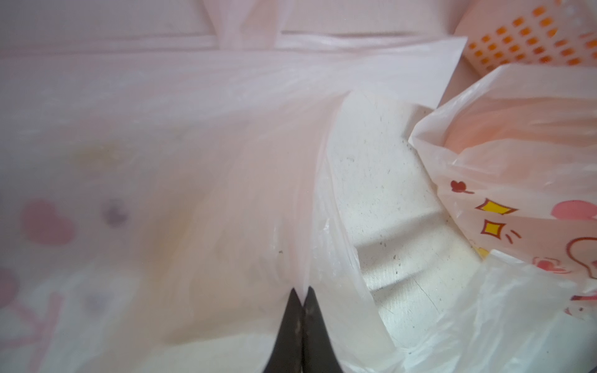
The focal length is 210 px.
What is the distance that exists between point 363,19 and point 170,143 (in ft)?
0.673

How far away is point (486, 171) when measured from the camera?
0.164 metres

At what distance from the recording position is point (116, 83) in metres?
0.147

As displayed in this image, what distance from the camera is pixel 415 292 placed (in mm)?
205

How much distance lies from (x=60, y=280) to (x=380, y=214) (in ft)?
0.790

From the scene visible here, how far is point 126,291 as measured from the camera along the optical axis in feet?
0.469

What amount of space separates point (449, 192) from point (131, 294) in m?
0.266

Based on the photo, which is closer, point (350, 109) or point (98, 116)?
point (98, 116)

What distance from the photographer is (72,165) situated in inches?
5.46

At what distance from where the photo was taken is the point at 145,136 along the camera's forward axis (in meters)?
0.151

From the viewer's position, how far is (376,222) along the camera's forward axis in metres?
0.197

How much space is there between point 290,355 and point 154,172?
147 millimetres

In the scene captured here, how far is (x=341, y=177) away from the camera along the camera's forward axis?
0.618 feet

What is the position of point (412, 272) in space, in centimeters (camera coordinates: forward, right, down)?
(20.5, 11.1, 8.2)

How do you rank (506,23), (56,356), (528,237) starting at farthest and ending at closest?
1. (506,23)
2. (528,237)
3. (56,356)

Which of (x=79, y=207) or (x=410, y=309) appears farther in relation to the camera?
(x=410, y=309)

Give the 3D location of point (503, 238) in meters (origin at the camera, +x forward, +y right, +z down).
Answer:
(0.175, 0.171, 0.043)

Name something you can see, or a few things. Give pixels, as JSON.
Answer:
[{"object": "thin translucent white plastic bag", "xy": [200, 154]}]
